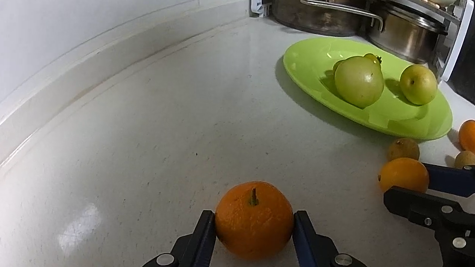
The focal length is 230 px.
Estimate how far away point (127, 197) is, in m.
0.146
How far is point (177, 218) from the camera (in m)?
0.138
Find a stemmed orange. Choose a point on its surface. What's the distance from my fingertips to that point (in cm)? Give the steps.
Where the fingertips would meet: pixel (253, 218), depth: about 13.1 cm
Stemmed orange: pixel (254, 219), depth: about 10.0 cm
Ahead = object depth - fingertip depth = 10.0 - 13.1 = -3.1 cm
Right of the fingertips: about 0.0 cm
Down from the fingertips: about -0.7 cm
Total distance = sqrt(ahead^2 + right^2 + down^2) = sqrt((-3.1)^2 + 0.0^2 + (-0.7)^2) = 3.2 cm
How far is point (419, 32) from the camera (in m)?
0.289
